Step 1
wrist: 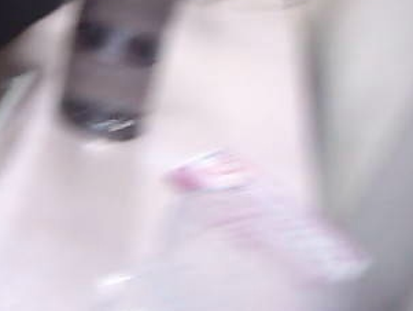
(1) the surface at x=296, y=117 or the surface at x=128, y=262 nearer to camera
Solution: The surface at x=128, y=262
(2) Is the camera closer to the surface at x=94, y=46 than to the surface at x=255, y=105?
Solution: Yes
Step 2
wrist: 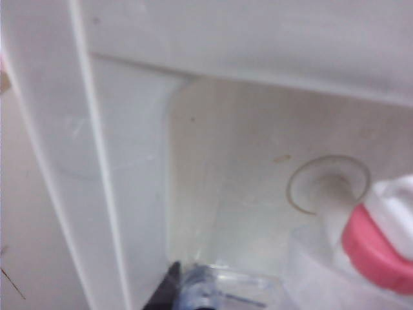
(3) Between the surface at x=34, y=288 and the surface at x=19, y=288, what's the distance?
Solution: Around 0.011 metres
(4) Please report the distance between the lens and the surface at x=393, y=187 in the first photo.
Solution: Around 0.465 metres
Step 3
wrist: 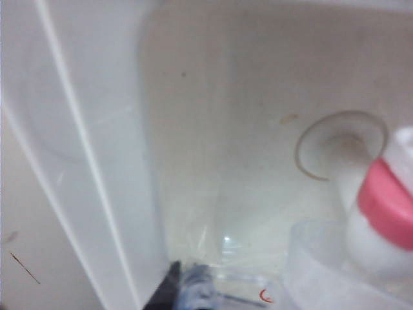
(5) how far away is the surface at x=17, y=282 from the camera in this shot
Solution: Around 0.210 metres
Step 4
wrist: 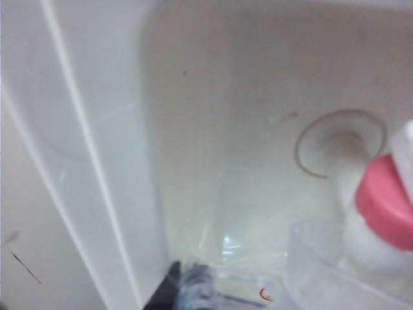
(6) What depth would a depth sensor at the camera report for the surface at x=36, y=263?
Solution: Around 0.204 metres
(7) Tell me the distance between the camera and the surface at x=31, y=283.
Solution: Around 0.211 metres
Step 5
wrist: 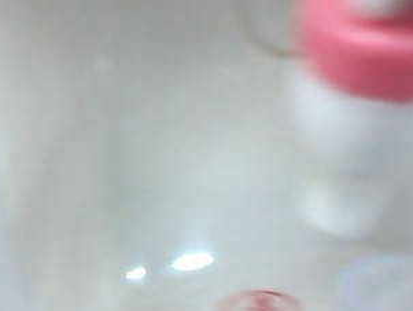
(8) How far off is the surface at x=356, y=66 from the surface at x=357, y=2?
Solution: Around 0.008 metres
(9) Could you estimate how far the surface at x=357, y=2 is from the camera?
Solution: Around 0.080 metres
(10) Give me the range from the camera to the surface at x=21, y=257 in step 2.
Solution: Around 0.201 metres
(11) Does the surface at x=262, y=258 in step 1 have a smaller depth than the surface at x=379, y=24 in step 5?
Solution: No
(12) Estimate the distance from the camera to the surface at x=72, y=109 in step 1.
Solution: Around 0.448 metres
